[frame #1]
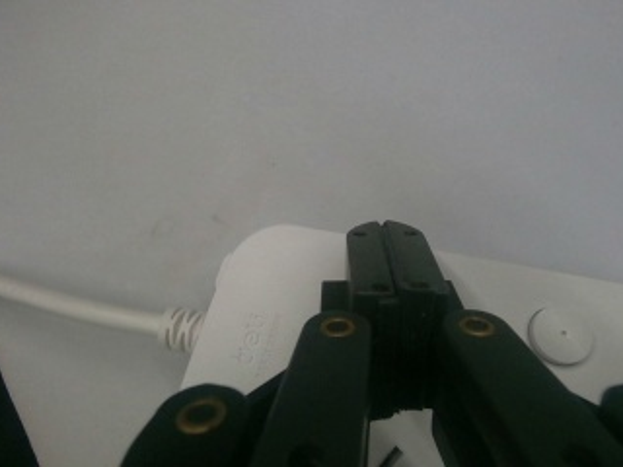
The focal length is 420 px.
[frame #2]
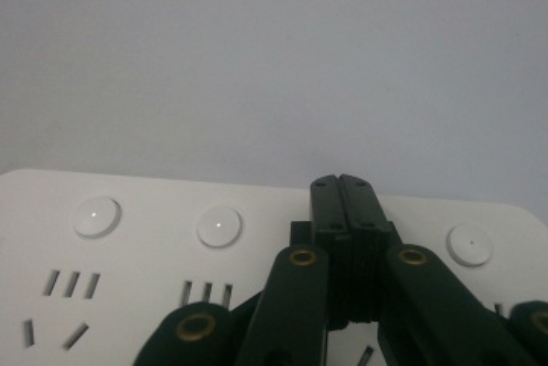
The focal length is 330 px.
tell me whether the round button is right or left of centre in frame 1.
right
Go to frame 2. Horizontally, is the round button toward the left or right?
right
